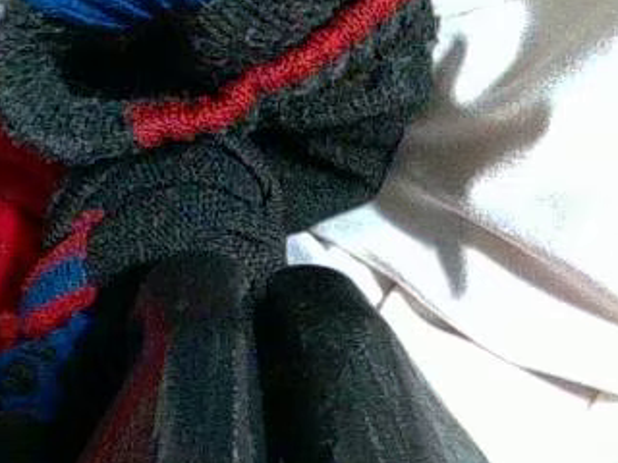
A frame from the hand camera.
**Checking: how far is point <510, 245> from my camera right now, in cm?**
12.8 cm.

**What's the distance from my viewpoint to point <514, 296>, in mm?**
131 mm.

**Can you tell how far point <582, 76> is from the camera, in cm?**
11.3 cm.

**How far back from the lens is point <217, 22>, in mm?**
90 mm.

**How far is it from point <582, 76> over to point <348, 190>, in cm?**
3.9 cm.

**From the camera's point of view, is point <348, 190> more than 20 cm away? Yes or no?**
No.

